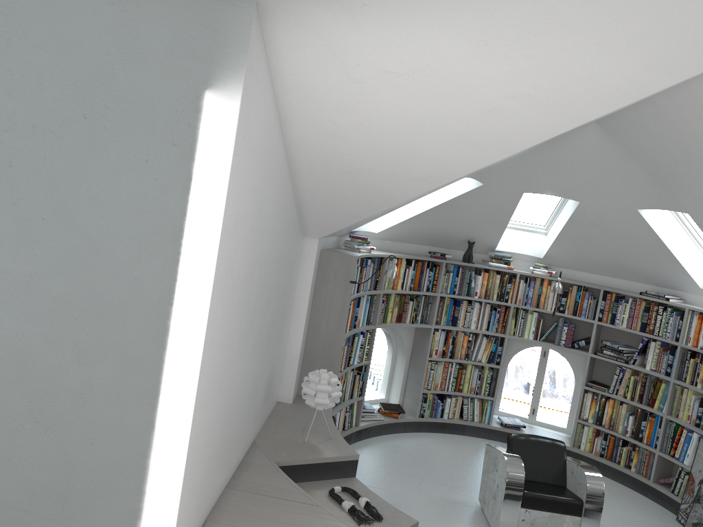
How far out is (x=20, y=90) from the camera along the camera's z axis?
268 centimetres

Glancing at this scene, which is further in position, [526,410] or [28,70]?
[526,410]

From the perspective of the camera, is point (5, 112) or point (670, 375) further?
point (670, 375)

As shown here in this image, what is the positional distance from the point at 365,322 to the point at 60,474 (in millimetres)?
3878

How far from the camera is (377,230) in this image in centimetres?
654

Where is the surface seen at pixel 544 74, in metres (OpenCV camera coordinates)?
(0.86, -0.76, 2.70)

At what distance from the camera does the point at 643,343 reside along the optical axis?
21.6ft

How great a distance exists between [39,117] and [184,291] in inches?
39.3

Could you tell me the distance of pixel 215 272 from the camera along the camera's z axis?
268 centimetres

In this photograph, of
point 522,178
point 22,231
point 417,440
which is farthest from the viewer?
point 417,440

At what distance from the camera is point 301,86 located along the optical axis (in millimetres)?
3133

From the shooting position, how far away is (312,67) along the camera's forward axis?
2.96 metres

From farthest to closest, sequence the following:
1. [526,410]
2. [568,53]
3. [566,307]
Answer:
[526,410] > [566,307] > [568,53]

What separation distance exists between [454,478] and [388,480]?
0.74 meters

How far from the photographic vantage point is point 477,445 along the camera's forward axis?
704cm

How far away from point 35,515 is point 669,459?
5.86 m

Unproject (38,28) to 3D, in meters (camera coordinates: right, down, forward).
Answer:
(-1.37, -0.95, 2.66)

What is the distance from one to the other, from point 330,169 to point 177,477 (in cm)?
207

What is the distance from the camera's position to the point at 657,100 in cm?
407

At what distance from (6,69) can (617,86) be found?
8.84ft

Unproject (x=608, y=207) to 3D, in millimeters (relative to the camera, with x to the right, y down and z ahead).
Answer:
(2582, -379, 6111)

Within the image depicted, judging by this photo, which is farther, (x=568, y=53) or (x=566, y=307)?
(x=566, y=307)

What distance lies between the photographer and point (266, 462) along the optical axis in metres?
4.13
